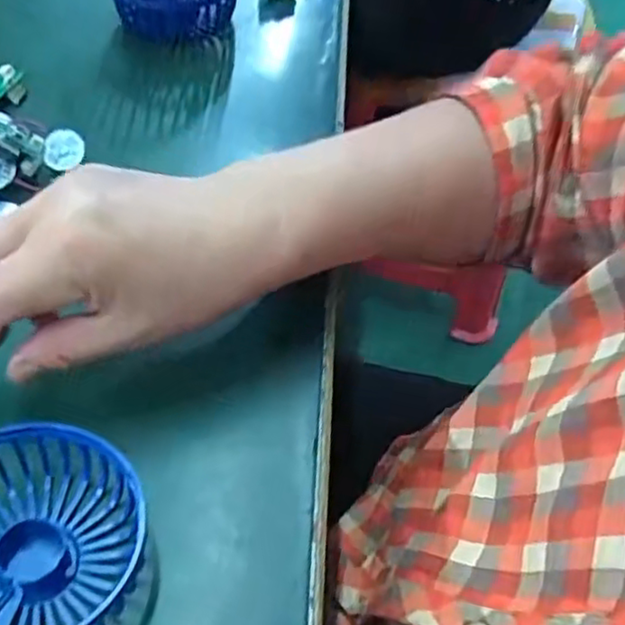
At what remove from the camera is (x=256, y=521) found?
0.855ft

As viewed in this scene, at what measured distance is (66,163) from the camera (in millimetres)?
375

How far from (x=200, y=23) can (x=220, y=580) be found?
373mm

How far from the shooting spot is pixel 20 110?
42.1cm

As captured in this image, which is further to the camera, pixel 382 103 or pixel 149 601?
pixel 382 103

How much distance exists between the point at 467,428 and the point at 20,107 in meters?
0.339

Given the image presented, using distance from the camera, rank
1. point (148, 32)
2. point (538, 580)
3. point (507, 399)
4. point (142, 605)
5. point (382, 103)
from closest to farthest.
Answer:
1. point (142, 605)
2. point (538, 580)
3. point (507, 399)
4. point (148, 32)
5. point (382, 103)

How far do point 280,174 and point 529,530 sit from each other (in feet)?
0.608

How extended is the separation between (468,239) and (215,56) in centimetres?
24.7

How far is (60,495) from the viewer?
254mm

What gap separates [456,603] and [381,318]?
350 millimetres

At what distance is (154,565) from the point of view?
0.246m

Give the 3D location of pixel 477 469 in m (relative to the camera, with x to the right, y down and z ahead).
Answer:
(0.080, 0.079, 0.325)

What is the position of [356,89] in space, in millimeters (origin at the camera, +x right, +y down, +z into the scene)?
(53, -290, 931)

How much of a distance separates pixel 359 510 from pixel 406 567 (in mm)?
109

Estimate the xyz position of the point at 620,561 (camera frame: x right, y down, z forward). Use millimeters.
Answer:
(107, 89, 235)

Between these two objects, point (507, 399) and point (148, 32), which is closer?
point (507, 399)

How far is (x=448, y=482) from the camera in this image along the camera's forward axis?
34.7 cm

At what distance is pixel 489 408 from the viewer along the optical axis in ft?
1.129

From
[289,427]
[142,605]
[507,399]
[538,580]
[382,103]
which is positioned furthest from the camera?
[382,103]

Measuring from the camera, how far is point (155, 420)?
0.292 m

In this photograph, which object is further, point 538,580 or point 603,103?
point 603,103

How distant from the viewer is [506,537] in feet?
0.956
